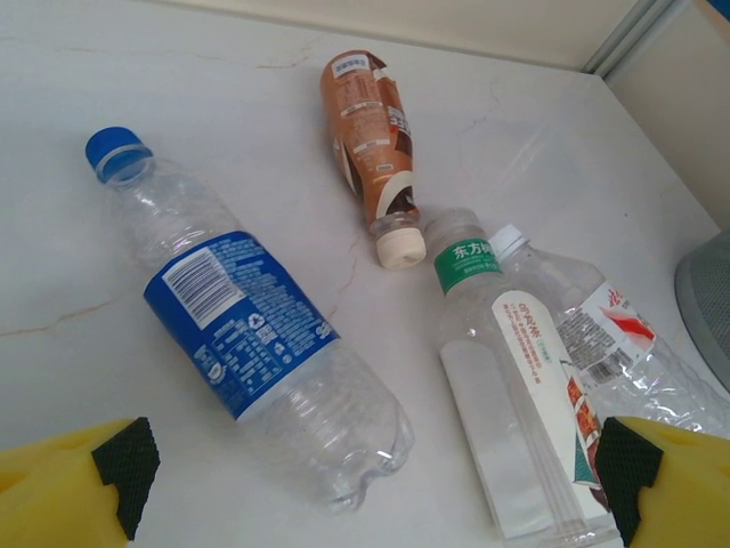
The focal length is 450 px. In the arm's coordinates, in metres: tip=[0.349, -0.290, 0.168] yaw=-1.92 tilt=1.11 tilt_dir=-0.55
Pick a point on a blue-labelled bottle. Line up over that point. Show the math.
Blue-labelled bottle: at (245, 330)
Where the gripper would land: (253, 523)
Error right in the image ≈ -0.022 m
Error up in the image ≈ 0.070 m
Image right, in the arm's axes = (cos(yaw), sin(yaw)) = (cos(-1.92), sin(-1.92)) = (-0.342, -0.940)
Image up, in the arm's axes = (-sin(yaw), cos(yaw)) = (0.940, -0.342)
Move = error right × image right + error up × image up = -0.022 × (-0.342, -0.940) + 0.070 × (0.940, -0.342) = (0.073, -0.003) m
New position = tip + move = (0.349, -0.290) + (0.073, -0.003) = (0.422, -0.293) m
Distance to move = √(0.073² + (-0.003)²) = 0.073 m
Lined up to begin with (within 0.02 m)? 0.073 ≥ 0.02, so no
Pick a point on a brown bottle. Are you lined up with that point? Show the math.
Brown bottle: at (371, 137)
Where the gripper would land: (253, 523)
Error right in the image ≈ 0.038 m
Error up in the image ≈ 0.229 m
Image right, in the arm's axes = (cos(yaw), sin(yaw)) = (cos(-1.92), sin(-1.92)) = (-0.342, -0.940)
Image up, in the arm's axes = (-sin(yaw), cos(yaw)) = (0.940, -0.342)
Move = error right × image right + error up × image up = 0.038 × (-0.342, -0.940) + 0.229 × (0.940, -0.342) = (0.202, -0.114) m
New position = tip + move = (0.349, -0.290) + (0.202, -0.114) = (0.551, -0.404) m
Distance to move = √(0.202² + (-0.114)²) = 0.232 m
Lined up (within 0.02 m)? 0.232 ≥ 0.02, so no
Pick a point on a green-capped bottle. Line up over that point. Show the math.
Green-capped bottle: at (502, 377)
Where the gripper would land: (253, 523)
Error right in the image ≈ 0.110 m
Error up in the image ≈ 0.066 m
Image right, in the arm's axes = (cos(yaw), sin(yaw)) = (cos(-1.92), sin(-1.92)) = (-0.342, -0.940)
Image up, in the arm's axes = (-sin(yaw), cos(yaw)) = (0.940, -0.342)
Move = error right × image right + error up × image up = 0.110 × (-0.342, -0.940) + 0.066 × (0.940, -0.342) = (0.024, -0.126) m
New position = tip + move = (0.349, -0.290) + (0.024, -0.126) = (0.373, -0.416) m
Distance to move = √(0.024² + (-0.126)²) = 0.128 m
Lined up to begin with (within 0.02 m)? 0.128 ≥ 0.02, so no
